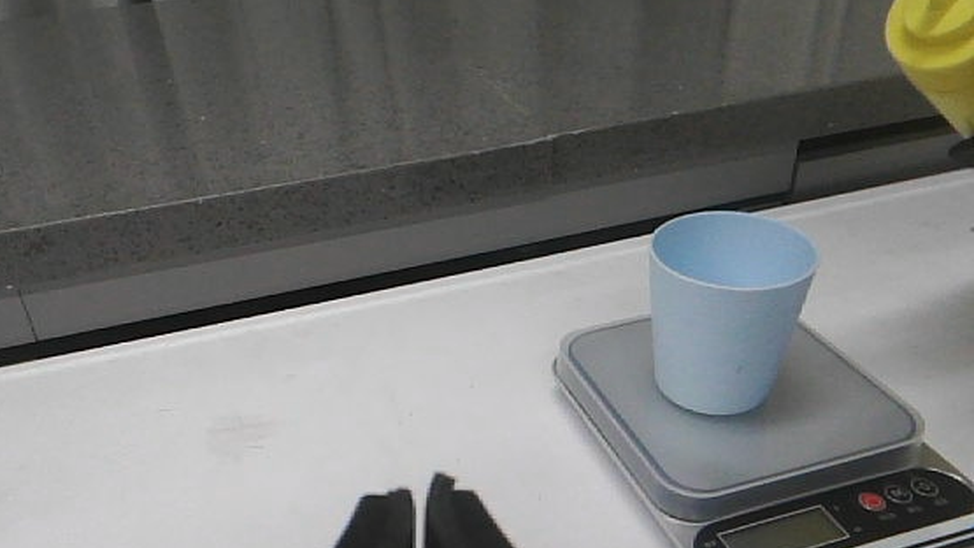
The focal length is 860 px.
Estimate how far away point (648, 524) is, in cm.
42.9
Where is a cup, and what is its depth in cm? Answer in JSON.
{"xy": [729, 308], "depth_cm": 38.7}
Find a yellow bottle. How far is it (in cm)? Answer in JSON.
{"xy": [934, 39], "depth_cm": 39.1}
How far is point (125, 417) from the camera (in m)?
0.528
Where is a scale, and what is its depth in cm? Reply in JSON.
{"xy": [773, 438], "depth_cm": 42.2}
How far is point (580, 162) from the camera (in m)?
0.620
